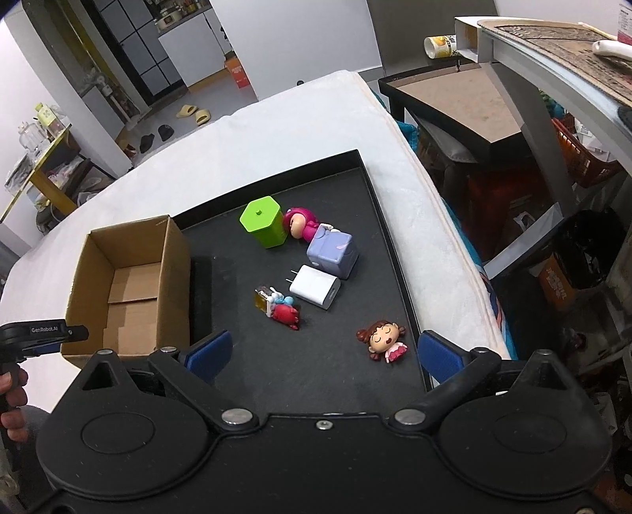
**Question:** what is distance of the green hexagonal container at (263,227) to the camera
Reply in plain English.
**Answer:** The scene depth at the green hexagonal container at (263,227) is 0.332 m.

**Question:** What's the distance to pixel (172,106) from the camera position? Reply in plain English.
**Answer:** Pixel (172,106) has a depth from the camera of 2.102 m.

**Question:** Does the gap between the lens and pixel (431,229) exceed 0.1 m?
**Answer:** Yes

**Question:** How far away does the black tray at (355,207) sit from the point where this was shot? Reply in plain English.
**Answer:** The camera is separated from the black tray at (355,207) by 0.364 m.

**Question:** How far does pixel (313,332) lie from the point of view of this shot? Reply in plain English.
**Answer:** Looking through the camera, pixel (313,332) is about 0.300 m away.

